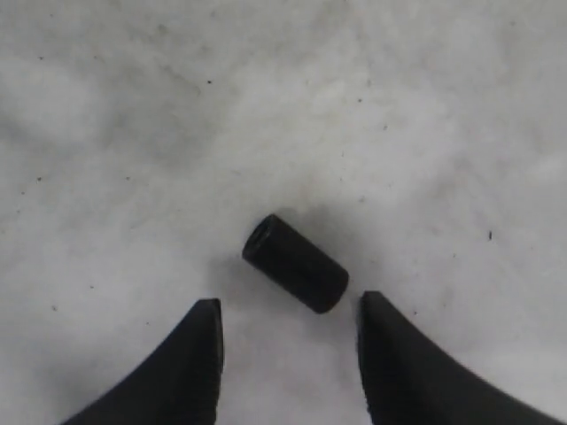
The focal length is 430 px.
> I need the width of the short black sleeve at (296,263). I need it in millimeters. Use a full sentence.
Width-wise, the short black sleeve at (296,263) comes in at 19 millimeters.
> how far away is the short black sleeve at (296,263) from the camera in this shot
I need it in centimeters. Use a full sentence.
The estimated depth of the short black sleeve at (296,263) from the camera is 15.1 centimeters.
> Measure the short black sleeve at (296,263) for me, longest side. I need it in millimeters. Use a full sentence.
In the real world, the longest dimension of the short black sleeve at (296,263) is about 40 millimeters.
